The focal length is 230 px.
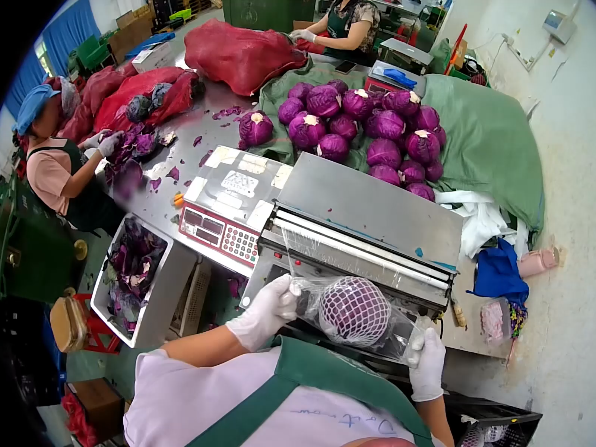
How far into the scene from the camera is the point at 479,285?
1.805 ft

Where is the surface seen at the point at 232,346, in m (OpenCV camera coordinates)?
(-0.110, 0.192, 0.318)

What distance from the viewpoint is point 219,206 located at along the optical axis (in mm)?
601

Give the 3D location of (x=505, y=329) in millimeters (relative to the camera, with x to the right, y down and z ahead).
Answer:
(659, 341, 450)

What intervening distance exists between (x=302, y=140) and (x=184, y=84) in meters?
0.69

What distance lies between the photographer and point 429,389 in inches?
10.29

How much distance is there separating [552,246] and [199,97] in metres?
1.60

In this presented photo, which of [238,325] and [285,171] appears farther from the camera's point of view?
[285,171]

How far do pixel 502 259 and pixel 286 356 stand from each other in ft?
2.49

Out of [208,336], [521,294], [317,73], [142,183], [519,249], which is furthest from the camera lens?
[317,73]

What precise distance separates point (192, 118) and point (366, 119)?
775 millimetres

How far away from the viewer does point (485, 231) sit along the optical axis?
1.821 feet

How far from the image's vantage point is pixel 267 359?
0.972ft

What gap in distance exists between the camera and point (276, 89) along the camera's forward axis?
0.89m

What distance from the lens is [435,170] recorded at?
0.67 meters

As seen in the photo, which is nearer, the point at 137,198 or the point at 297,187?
the point at 297,187

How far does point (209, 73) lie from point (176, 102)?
0.26 metres

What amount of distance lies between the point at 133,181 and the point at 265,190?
667 mm

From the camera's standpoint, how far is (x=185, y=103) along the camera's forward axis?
2.872 feet

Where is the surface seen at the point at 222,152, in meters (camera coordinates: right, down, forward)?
(-0.239, -0.220, 0.669)

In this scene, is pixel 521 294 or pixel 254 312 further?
pixel 521 294

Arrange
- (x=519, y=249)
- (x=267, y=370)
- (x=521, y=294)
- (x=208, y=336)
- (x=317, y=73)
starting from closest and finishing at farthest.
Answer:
(x=267, y=370), (x=208, y=336), (x=521, y=294), (x=519, y=249), (x=317, y=73)

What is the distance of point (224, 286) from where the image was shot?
137.8cm
